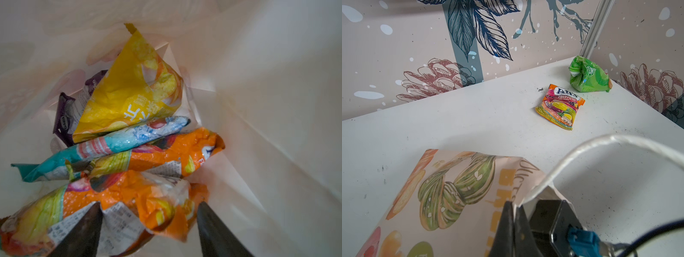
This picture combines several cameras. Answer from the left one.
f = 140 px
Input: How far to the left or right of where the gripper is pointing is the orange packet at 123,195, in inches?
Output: 0.6 to the left
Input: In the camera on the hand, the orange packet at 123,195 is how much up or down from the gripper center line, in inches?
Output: 0.3 up
